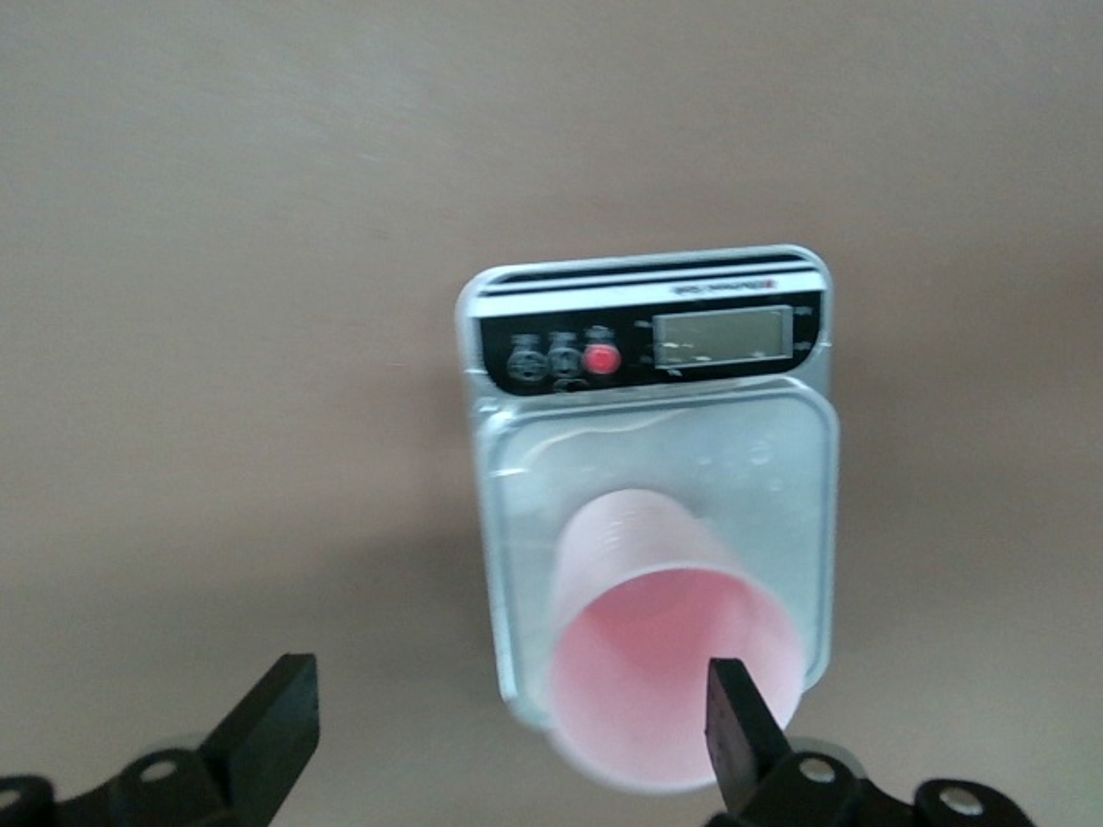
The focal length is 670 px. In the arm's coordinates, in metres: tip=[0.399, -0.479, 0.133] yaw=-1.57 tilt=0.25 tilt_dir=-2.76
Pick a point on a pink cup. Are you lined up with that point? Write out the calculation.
Pink cup: at (614, 724)
Where the gripper would land: (504, 489)
Offset right in the image: about 0.030 m
Offset up in the image: about -0.049 m
Image right, in the arm's axes = (cos(yaw), sin(yaw)) = (cos(-1.57), sin(-1.57)) = (0.001, -1.000)
Image up, in the arm's axes = (-sin(yaw), cos(yaw)) = (1.000, 0.001)
Move = offset right * image right + offset up * image up = 0.030 * (0.001, -1.000) + (-0.049) * (1.000, 0.001) = (-0.049, -0.030) m
New position = tip + move = (0.399, -0.479) + (-0.049, -0.030) = (0.350, -0.509) m
Distance to move = sqrt((-0.049)^2 + (-0.030)^2) = 0.057 m
Lined up (within 0.02 m)? 0.057 >= 0.02, so no
